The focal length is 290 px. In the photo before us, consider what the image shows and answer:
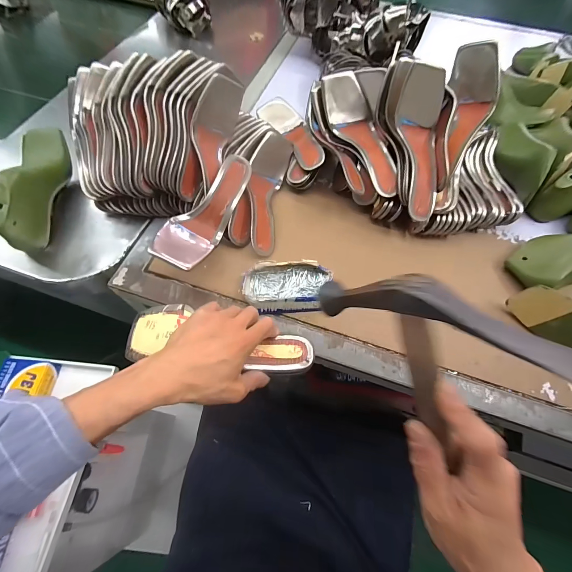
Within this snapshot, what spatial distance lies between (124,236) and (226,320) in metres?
0.32

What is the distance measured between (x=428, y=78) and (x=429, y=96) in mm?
25

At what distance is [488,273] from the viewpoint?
1.574ft

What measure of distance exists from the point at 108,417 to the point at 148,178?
36.2cm

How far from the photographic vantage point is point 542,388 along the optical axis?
1.291 ft

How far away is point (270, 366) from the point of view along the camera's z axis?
1.105 ft

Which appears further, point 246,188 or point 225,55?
point 225,55

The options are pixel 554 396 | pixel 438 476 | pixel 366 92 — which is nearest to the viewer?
pixel 438 476

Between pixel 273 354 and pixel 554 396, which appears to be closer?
pixel 273 354

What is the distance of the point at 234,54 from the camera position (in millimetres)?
899

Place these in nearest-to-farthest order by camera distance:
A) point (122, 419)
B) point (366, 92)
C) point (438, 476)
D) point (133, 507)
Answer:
point (438, 476) → point (122, 419) → point (366, 92) → point (133, 507)

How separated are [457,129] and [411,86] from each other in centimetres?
10.9

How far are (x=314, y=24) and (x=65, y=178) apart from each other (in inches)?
26.44

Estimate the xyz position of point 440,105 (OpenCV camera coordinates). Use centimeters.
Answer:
(24.6, -28.6, 45.7)

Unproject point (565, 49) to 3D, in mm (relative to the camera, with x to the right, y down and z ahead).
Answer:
(788, -666, 812)

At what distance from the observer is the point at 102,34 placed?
3.269ft

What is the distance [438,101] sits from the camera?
454 mm

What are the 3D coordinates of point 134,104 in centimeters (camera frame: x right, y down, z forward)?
(-23.9, -28.7, 45.4)

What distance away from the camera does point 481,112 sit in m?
0.46

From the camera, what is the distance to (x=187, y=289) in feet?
1.49

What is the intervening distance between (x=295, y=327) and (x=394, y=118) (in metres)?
0.37

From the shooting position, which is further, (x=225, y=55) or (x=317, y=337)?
(x=225, y=55)

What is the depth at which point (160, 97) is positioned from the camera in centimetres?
45.6
